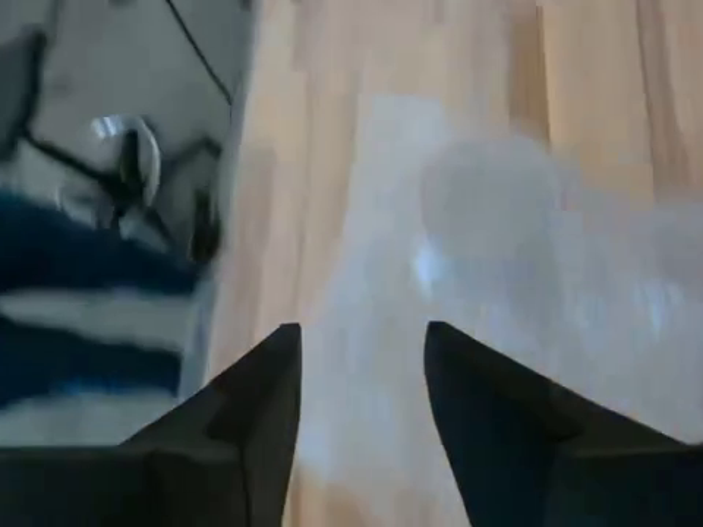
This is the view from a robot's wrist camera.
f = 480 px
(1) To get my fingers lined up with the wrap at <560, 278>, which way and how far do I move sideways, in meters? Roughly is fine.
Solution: right 0.17
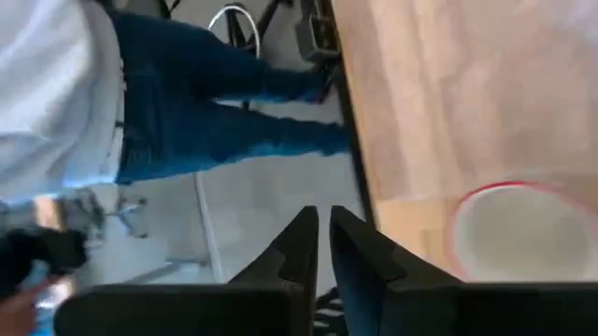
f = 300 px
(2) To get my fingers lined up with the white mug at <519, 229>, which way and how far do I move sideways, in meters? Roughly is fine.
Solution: right 0.19
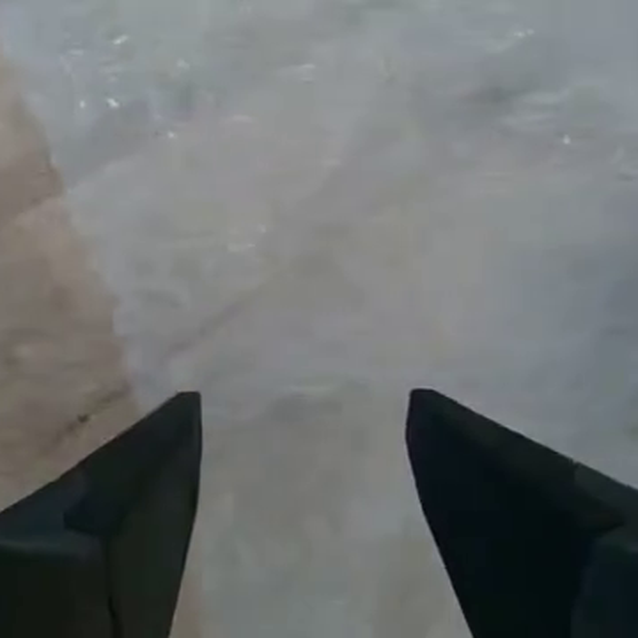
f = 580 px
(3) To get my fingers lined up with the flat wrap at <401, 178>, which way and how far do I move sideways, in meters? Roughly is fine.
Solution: right 0.03
